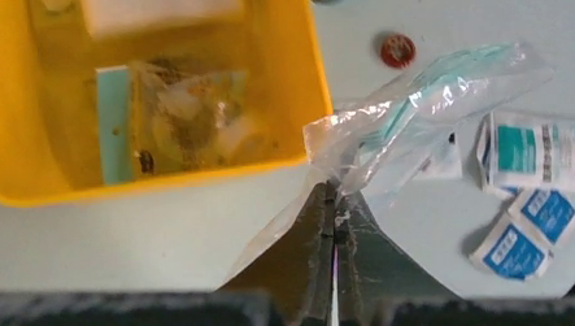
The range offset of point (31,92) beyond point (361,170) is 21.6 centimeters.
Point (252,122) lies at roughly 32.3 centimeters from the camera.
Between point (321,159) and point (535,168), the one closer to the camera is point (321,159).
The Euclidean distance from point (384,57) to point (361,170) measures 28.6 centimeters.
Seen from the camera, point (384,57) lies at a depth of 40.3 centimeters.
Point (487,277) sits 40.3 centimeters from the camera.
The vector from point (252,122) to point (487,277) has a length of 21.3 centimeters.
